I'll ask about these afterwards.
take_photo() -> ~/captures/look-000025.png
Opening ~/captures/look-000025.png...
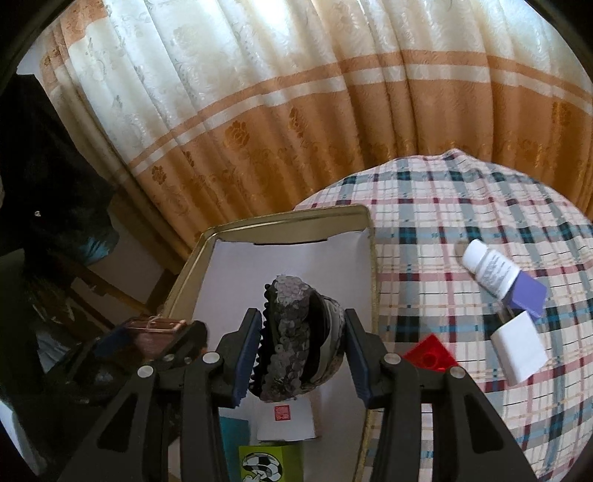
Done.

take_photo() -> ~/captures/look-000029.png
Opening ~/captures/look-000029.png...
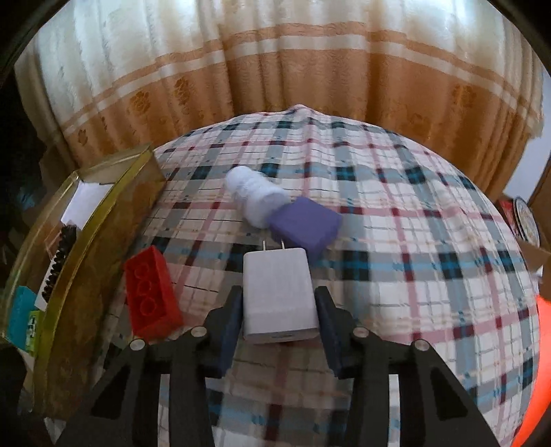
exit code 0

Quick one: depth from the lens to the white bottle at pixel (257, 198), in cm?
14.5
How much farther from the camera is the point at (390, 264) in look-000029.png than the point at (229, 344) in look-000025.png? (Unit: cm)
4.9
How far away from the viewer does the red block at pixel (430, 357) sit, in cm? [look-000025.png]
13.2
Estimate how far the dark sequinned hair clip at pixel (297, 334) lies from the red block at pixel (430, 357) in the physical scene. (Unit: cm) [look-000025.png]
10.6
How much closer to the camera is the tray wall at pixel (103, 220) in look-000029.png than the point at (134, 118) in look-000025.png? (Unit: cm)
40.4
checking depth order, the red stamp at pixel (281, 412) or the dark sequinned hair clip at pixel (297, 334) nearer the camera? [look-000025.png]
dark sequinned hair clip
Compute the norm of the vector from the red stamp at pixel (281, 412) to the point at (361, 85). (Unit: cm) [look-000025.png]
53.7
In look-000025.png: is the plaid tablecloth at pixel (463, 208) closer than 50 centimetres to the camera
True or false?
true
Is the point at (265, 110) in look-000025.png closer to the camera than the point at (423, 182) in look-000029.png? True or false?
false
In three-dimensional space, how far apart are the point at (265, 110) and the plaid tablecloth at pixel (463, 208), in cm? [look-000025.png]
52.6
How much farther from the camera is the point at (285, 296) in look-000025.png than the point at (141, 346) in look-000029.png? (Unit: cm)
5.2
